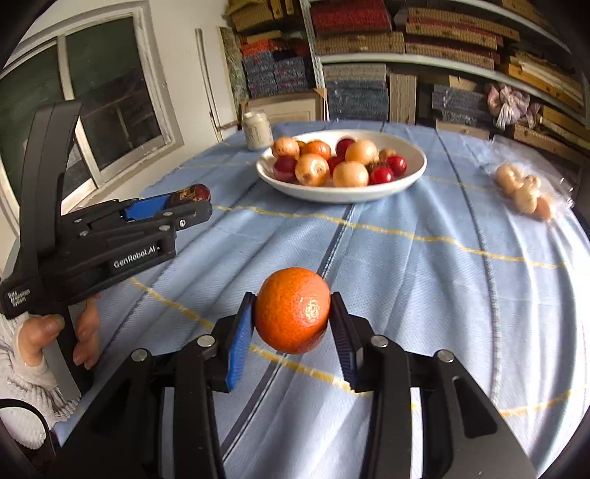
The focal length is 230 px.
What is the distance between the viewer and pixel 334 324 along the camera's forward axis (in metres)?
0.102

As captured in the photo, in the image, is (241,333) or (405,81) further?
(405,81)

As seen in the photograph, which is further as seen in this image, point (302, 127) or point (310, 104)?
point (310, 104)

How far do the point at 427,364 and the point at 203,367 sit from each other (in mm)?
81

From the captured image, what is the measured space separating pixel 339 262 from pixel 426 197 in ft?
0.532

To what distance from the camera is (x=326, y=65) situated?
1.095m

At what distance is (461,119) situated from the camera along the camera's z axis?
0.863 meters

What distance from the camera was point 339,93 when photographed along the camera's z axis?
1.182 m

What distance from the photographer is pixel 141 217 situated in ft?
0.566

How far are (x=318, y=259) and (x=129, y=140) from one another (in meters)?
1.464

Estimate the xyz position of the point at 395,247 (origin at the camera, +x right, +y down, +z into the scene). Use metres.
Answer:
(0.100, 0.004, 0.203)

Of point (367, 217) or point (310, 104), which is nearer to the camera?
point (367, 217)

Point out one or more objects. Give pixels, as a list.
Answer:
- chunky white ribbed-knit sleeve [26,372]

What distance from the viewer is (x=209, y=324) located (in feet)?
0.564

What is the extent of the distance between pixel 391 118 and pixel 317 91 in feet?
1.588

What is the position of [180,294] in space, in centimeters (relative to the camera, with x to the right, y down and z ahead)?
(-11.1, 5.2, 20.2)

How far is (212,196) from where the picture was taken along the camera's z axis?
35.4 centimetres

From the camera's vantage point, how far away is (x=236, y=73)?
4.392 ft
